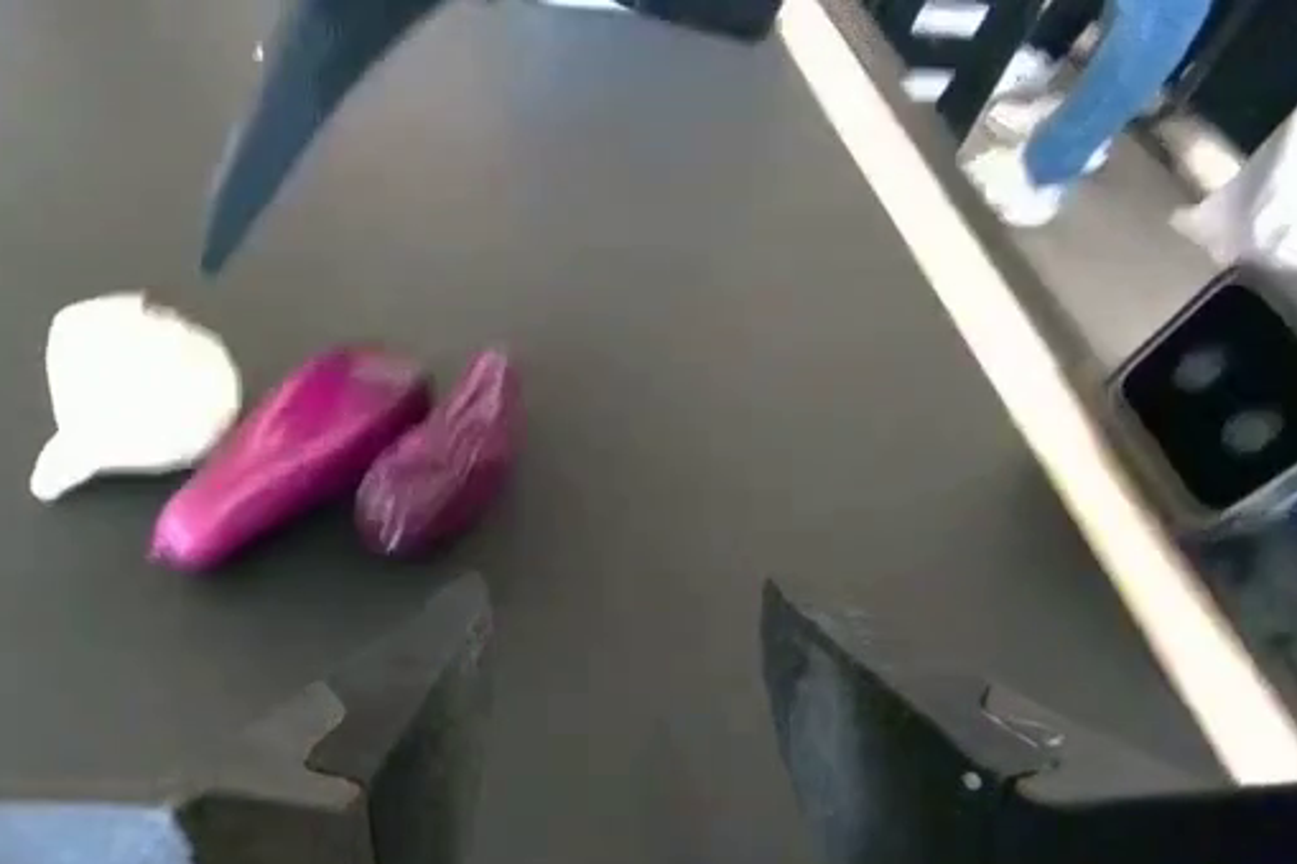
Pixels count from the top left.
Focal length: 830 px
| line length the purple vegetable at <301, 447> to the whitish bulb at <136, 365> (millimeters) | 35 |
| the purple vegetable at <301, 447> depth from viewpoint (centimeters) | 15 |
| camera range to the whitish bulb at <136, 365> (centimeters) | 15 |
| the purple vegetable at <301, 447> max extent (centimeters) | 5 |
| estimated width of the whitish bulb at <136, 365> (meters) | 0.03 |
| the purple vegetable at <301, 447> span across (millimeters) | 21 |
